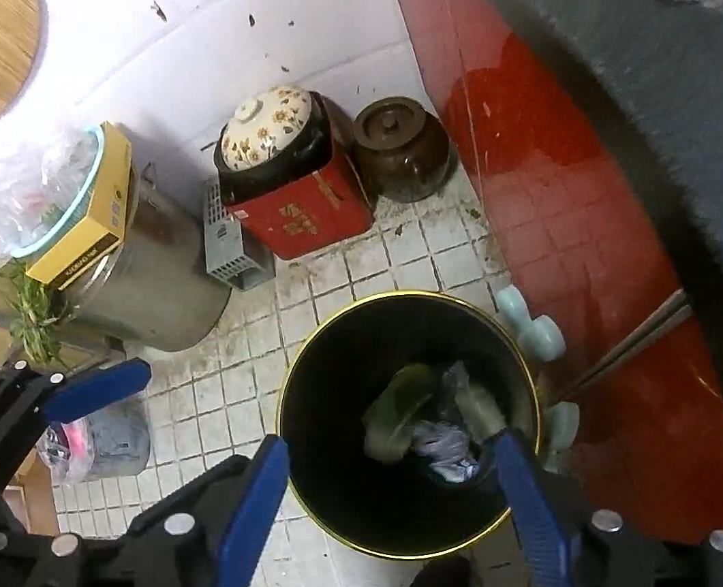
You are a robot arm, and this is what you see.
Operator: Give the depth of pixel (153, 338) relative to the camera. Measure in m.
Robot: 0.991 m
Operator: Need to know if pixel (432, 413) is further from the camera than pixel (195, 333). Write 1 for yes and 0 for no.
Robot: 0
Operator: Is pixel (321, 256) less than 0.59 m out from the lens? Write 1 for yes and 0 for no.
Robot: 0
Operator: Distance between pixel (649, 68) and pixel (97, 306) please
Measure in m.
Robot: 0.960 m
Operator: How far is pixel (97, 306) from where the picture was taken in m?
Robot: 0.780 m
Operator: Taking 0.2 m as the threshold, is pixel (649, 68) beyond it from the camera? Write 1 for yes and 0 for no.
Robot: 0
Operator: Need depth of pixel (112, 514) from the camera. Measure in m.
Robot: 1.014 m
